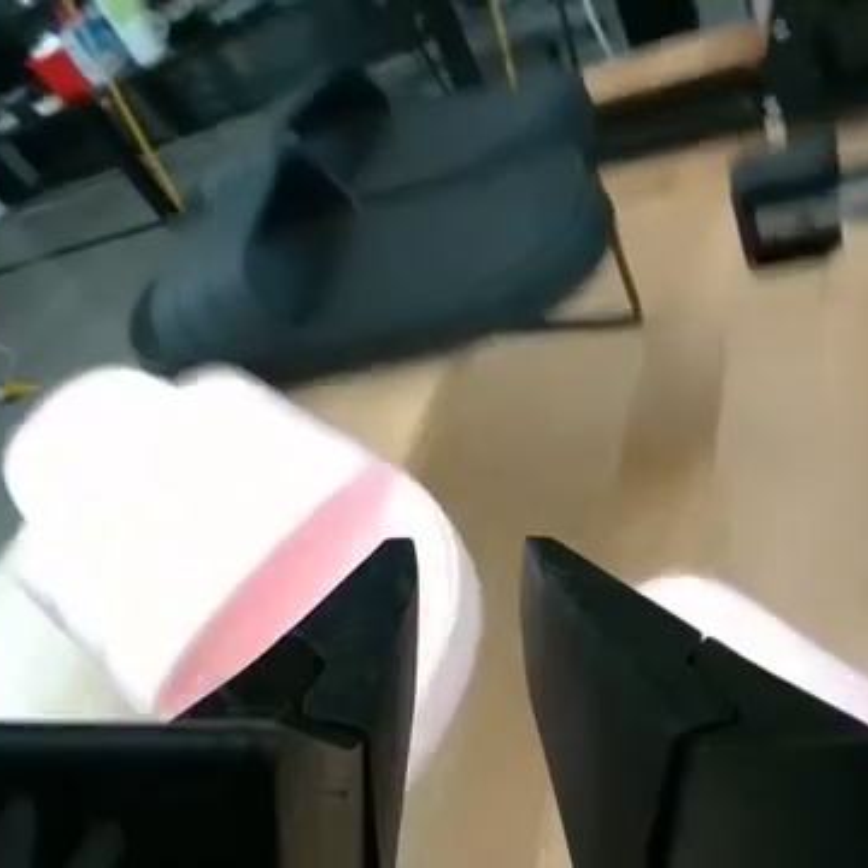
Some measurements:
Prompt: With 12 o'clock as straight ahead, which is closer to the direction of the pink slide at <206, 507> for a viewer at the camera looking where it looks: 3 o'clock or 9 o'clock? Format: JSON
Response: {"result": "9 o'clock"}

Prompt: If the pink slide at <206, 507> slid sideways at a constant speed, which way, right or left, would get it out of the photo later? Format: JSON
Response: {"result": "right"}

